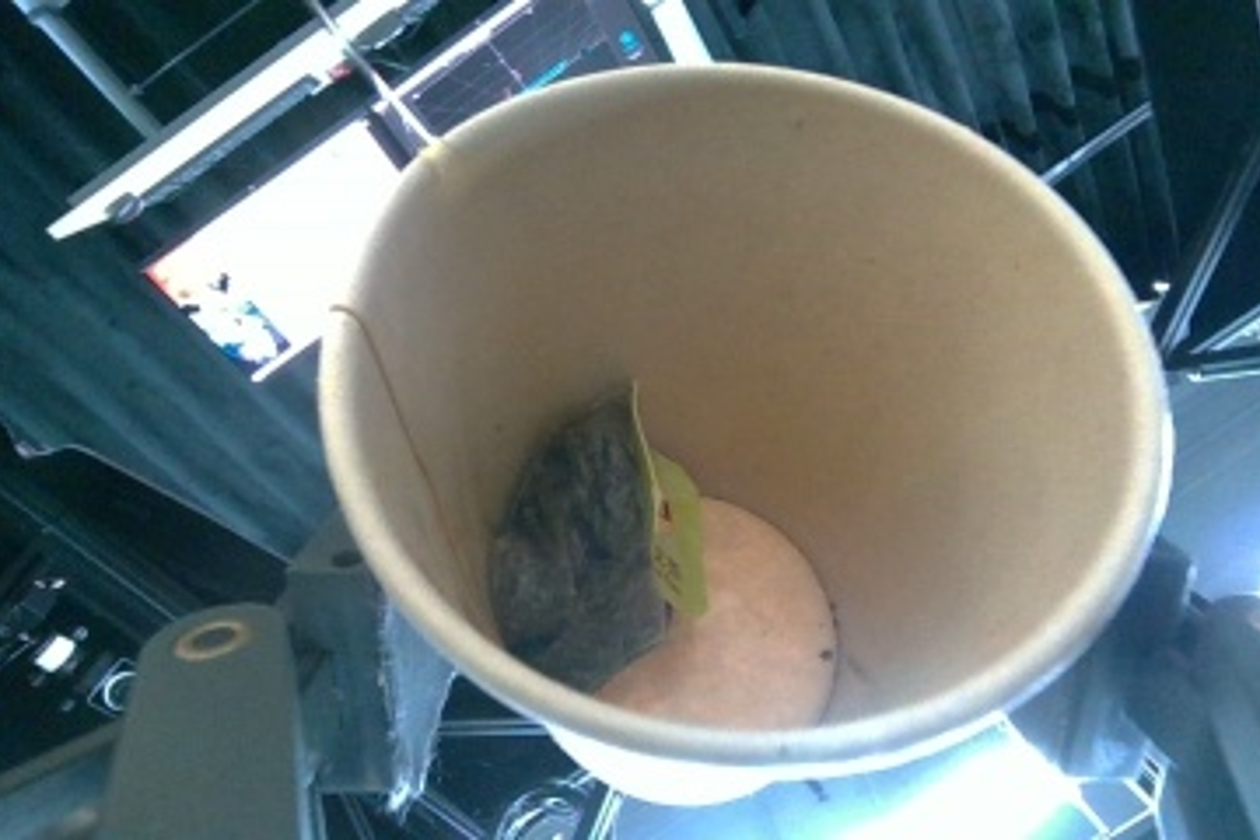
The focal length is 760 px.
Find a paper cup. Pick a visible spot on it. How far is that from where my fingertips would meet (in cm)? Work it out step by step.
Where the fingertips would meet: pixel (695, 464), depth ~ 11.2 cm
Paper cup: pixel (736, 421), depth ~ 13.5 cm
Ahead = object depth - fingertip depth = 13.5 - 11.2 = 2.3 cm
Right of the fingertips ~ 0.9 cm
Down from the fingertips ~ -0.6 cm
Distance = sqrt(ahead**2 + right**2 + down**2) = sqrt(2.3**2 + 0.9**2 + (-0.6)**2) = 2.5 cm
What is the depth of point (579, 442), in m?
0.13
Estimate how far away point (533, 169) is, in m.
0.09
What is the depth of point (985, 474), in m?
0.09
